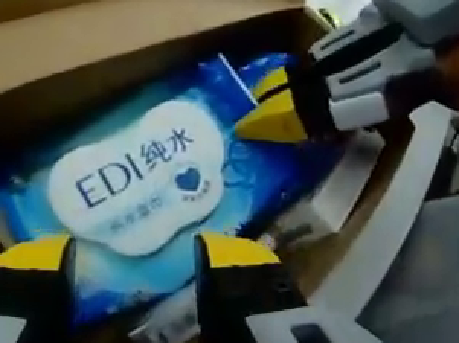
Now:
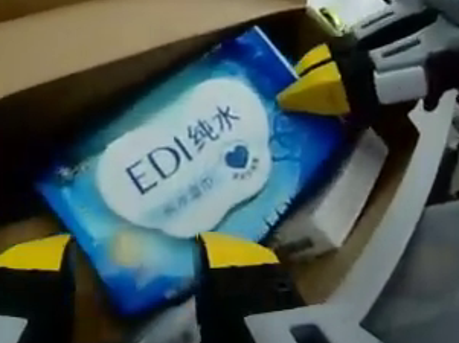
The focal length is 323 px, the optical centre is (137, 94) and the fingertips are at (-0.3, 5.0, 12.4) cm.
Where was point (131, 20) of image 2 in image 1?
[138, 18]
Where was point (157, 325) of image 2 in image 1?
[160, 310]
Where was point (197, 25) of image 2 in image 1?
[200, 23]
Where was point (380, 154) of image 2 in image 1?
[375, 149]
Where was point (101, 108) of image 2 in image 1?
[99, 104]
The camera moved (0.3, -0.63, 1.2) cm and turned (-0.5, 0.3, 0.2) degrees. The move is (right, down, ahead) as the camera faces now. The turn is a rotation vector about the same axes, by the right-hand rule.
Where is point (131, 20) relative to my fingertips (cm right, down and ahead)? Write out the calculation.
Match in image 1: (138, 18)
Lens distortion: small
Corrected for the turn = (138, 18) rotated by (0.5, -0.3, -0.2) degrees = (136, 15)
Shift in x = 136 − 131 = 5 px, too small to triangulate
Estimated depth ≈ 22.5 cm
Right of the camera = (x − centre x) × depth ÷ focal length = (131 − 137) × 22.5 ÷ 323 = -0.4 cm
Down from the camera = (y − centre y) × depth ÷ focal length = (20 − 94) × 22.5 ÷ 323 = -5.2 cm
Offset = (right, down, depth) − fingertips = (-0.4, -5.2, 22.5) − (-0.3, 5.0, 12.4) = (-0.1, -10.2, 10.1) cm
Is that point where the fingertips would close? no
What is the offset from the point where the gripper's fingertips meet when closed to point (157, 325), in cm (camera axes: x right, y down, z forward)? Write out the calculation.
Match in image 1: (160, 310)
Lens distortion: too large to triangulate
Estimated depth ≈ 13.5 cm
Right of the camera ≈ 1.1 cm
Down from the camera ≈ 11.9 cm
Offset = (right, down, depth) − fingertips = (1.1, 11.9, 13.5) − (-0.3, 5.0, 12.4) = (1.4, 6.9, 1.1) cm
Is that point where the fingertips would close? no
